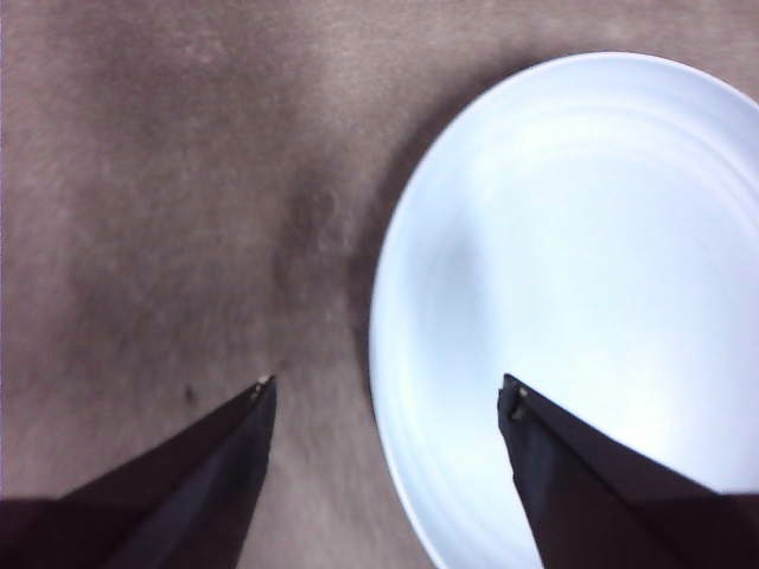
the plate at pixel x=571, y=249 lateral side vs the fingertips	right
jaw tips to the plate forward along the approach axis	0.09 meters
